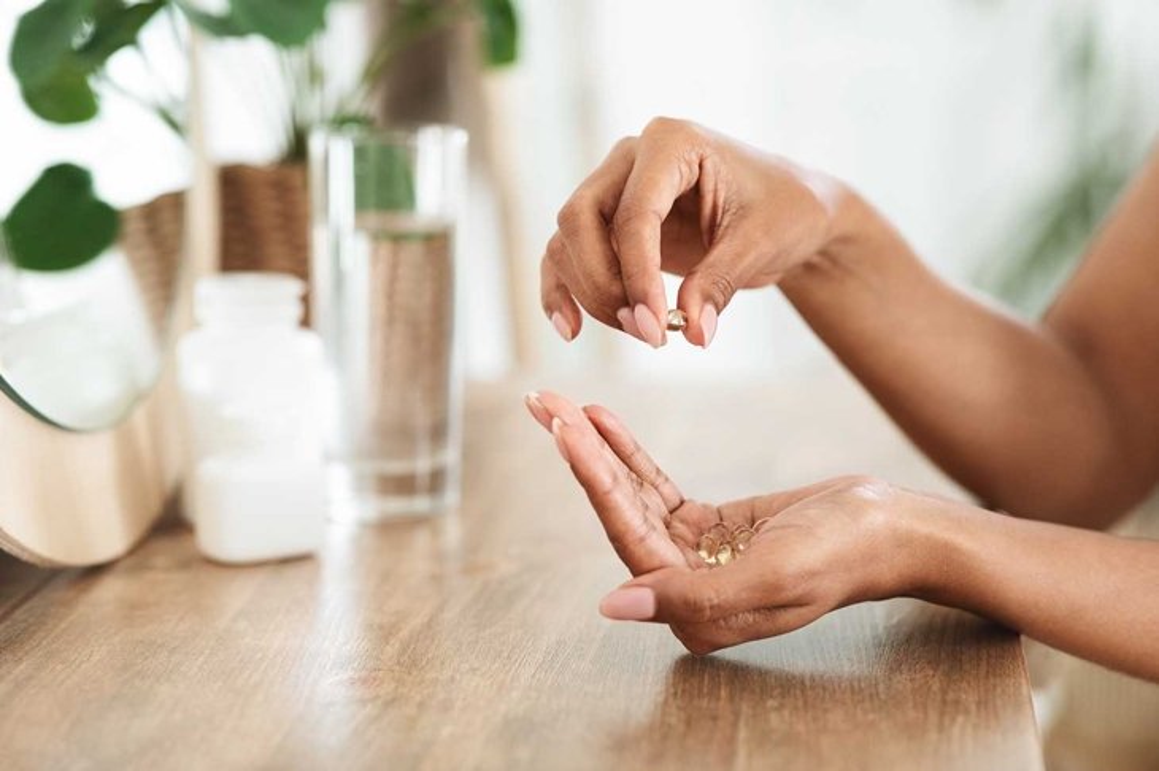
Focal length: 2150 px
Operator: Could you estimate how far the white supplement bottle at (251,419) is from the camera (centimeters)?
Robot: 76.8
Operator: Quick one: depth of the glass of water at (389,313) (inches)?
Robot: 32.5
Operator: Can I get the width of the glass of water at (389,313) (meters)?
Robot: 0.054
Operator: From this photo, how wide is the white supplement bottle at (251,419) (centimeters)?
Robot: 4.8
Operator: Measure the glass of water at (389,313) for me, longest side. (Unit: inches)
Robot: 5.9
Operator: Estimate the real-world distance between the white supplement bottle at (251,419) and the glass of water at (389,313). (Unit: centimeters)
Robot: 8.3
